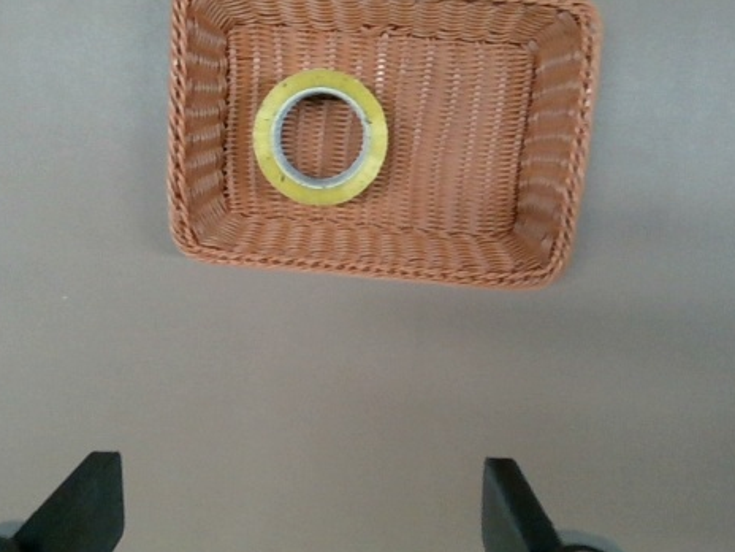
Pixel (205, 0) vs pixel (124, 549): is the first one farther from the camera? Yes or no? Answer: no
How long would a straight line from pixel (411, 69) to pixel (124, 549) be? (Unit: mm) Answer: 576 millimetres
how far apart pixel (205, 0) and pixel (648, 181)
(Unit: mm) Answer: 428 millimetres
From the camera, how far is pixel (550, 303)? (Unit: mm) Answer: 606 millimetres
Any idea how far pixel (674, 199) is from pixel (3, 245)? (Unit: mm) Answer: 641 millimetres
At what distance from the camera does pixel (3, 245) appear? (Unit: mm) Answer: 574 millimetres
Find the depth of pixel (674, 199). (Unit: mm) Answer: 586 millimetres
